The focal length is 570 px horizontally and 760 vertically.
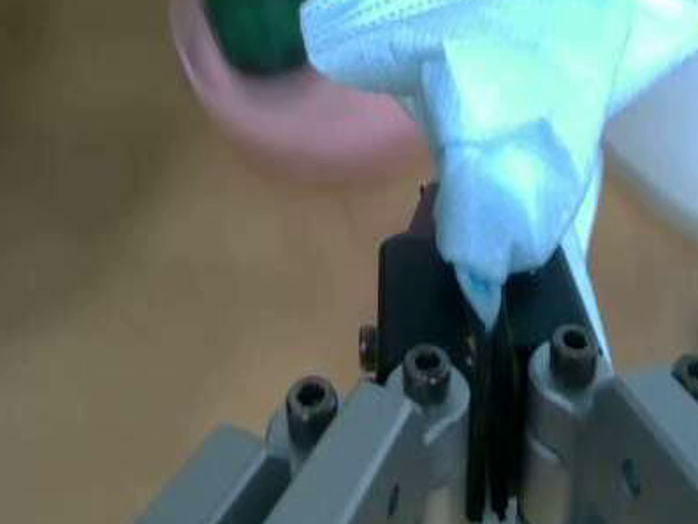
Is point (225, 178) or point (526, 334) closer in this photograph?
point (526, 334)

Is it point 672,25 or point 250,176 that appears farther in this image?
point 250,176

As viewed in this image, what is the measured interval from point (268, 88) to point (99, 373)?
0.161 m

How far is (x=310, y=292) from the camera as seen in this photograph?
12.74 inches

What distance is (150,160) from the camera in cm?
38.9

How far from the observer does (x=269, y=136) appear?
36.2 cm

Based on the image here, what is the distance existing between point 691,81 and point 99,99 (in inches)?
14.98

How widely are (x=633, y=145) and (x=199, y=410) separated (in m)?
0.249

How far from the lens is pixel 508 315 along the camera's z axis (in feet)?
0.343

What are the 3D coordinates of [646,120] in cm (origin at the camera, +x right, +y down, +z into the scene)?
(15.2, -5.4, 27.6)

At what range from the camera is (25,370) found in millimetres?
322

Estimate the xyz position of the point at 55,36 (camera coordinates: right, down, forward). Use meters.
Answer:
(-0.227, -0.132, 0.450)

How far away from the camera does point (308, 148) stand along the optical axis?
0.359m

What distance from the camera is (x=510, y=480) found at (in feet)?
0.341

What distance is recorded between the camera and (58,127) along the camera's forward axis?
0.409 meters

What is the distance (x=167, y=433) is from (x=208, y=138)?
0.523ft

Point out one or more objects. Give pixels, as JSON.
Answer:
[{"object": "crumpled face mask", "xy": [542, 14]}]
